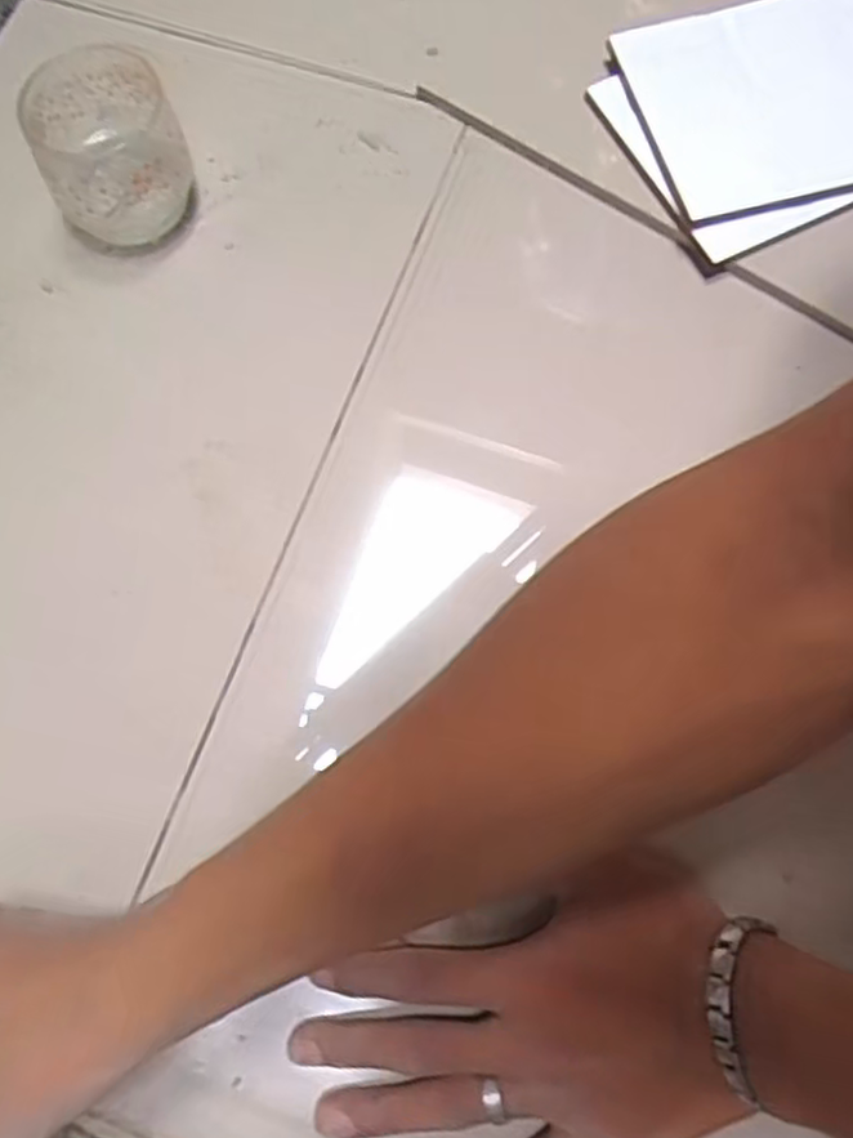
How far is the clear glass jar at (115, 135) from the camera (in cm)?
45.1
